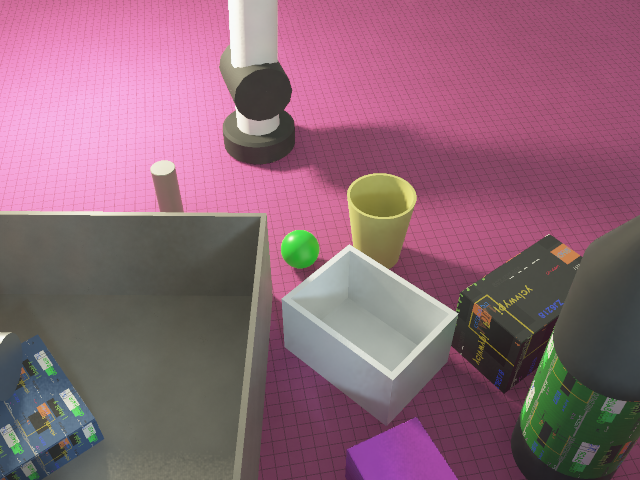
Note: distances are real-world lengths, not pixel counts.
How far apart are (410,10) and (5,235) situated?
81.3 cm

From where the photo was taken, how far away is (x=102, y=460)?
59.2 centimetres

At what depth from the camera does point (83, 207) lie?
829 mm

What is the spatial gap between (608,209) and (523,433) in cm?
37.4

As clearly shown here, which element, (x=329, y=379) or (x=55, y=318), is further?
(x=55, y=318)

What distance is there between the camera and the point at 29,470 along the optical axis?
1.845 ft

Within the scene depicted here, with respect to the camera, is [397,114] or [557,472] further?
[397,114]

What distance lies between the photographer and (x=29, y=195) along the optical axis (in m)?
0.844

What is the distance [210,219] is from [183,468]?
226mm

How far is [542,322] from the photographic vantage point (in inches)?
23.64

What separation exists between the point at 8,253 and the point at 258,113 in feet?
1.086

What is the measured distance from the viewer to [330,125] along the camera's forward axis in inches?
37.37

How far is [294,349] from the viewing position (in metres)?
0.668

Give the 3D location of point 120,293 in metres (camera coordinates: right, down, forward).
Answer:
(-0.214, 0.057, 0.724)

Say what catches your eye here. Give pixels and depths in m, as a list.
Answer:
- ball (300, 249): 0.727 m
- cup (380, 203): 0.755 m

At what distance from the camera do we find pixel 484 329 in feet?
2.039

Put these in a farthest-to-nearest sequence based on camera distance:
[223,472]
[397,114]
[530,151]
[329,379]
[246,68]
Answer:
[397,114] > [530,151] > [246,68] > [329,379] > [223,472]

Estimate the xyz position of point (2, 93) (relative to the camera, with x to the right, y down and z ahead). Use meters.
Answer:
(-0.473, -0.218, 1.006)
